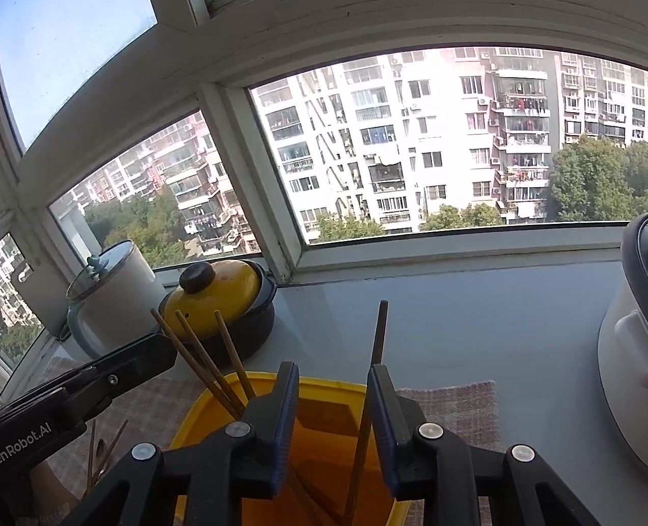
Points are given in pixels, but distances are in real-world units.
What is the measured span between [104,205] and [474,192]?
0.74 m

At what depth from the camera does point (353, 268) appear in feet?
1.64

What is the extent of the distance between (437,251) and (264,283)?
0.26 meters

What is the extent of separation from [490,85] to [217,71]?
1.139 ft

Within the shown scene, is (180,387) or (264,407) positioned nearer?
(264,407)

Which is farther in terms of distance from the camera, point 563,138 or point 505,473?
point 563,138

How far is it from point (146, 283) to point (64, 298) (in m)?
0.49

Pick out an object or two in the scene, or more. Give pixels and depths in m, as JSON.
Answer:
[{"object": "yellow tub", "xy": [204, 414], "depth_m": 0.183}, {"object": "counter", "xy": [504, 322], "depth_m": 0.333}]

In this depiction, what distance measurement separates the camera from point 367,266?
0.49 meters

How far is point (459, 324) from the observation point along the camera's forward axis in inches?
13.85

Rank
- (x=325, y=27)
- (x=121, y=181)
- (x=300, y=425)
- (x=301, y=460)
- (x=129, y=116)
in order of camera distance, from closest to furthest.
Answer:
1. (x=300, y=425)
2. (x=301, y=460)
3. (x=325, y=27)
4. (x=129, y=116)
5. (x=121, y=181)

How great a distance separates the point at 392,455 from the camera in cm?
7.0

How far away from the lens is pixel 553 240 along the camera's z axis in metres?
0.39

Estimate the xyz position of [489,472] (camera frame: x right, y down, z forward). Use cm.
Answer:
(4.3, 5.3, 5.9)

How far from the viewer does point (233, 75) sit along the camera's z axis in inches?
13.36

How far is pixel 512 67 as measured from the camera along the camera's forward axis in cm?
29.5

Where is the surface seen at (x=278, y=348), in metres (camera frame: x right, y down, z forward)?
(-0.061, 0.113, 0.404)

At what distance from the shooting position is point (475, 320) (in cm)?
34.9
